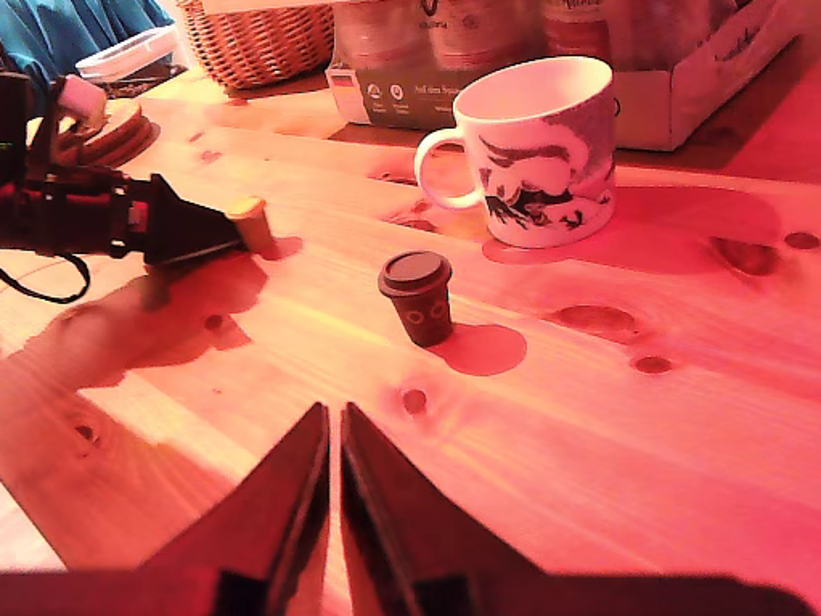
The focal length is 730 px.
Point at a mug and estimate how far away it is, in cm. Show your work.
Location: (534, 132)
Edges: (416, 151), (612, 151)
Apparent size = 612 - 416 = 196 px
Actual size ≈ 10.7 cm
Depth = focal length · actual size / apparent size = 730 · 10.7 / 196 = 39.9 cm
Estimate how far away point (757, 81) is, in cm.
52.1
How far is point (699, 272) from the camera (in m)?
0.364
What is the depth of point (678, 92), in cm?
45.5
